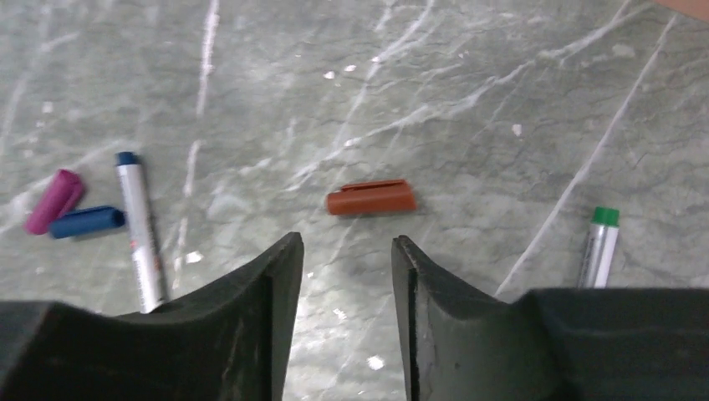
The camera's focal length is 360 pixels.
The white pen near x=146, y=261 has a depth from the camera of 20 cm.
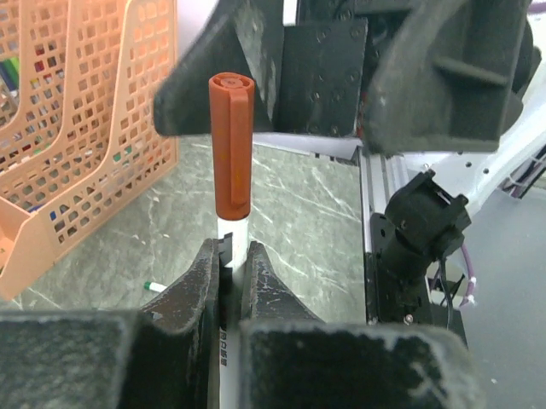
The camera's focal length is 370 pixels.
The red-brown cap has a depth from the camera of 9 cm.
